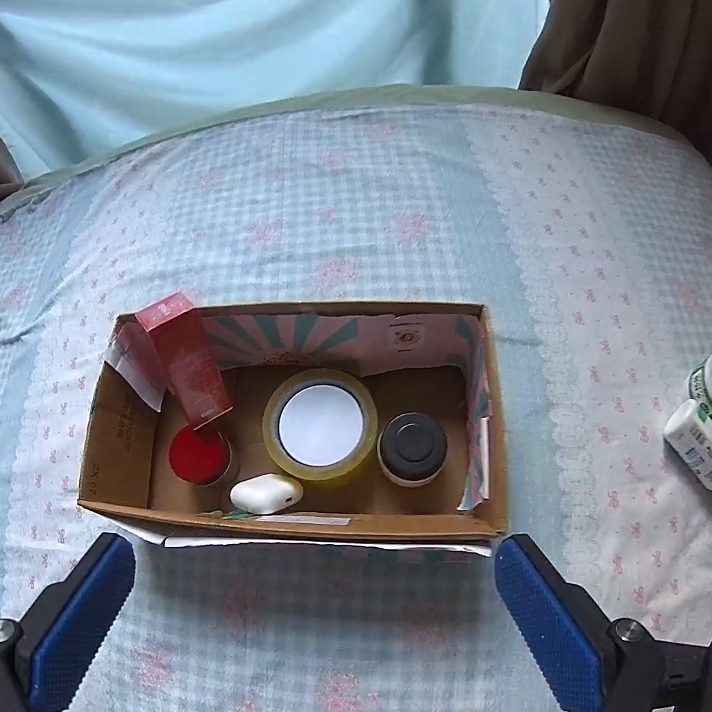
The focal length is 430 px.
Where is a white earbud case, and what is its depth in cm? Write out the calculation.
Pixel: (266, 492)
Edge pixels: (232, 505), (300, 484)
Span in pixels = √((300 − 232)² + (505 − 484)²) = 71 px
Real span ≈ 5.8 cm
Distance = focal length × real span / span in pixels = 430 × 5.8 / 71 = 35.1 cm
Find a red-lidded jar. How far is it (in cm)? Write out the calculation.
Pixel: (198, 454)
Edge pixels: (195, 484), (202, 431)
Span in pixels = √((202 − 195)² + (484 − 431)²) = 53 px
Real span ≈ 4.5 cm
Distance = focal length × real span / span in pixels = 430 × 4.5 / 53 = 36.5 cm
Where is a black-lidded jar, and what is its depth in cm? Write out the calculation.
Pixel: (411, 447)
Edge pixels: (412, 413), (412, 487)
Span in pixels = 487 − 413 = 74 px
Real span ≈ 5.7 cm
Distance = focal length × real span / span in pixels = 430 × 5.7 / 74 = 33.1 cm
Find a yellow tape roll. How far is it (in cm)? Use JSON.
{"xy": [320, 424], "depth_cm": 34.1}
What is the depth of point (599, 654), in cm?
5.9
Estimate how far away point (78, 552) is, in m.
0.386
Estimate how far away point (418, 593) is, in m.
0.322
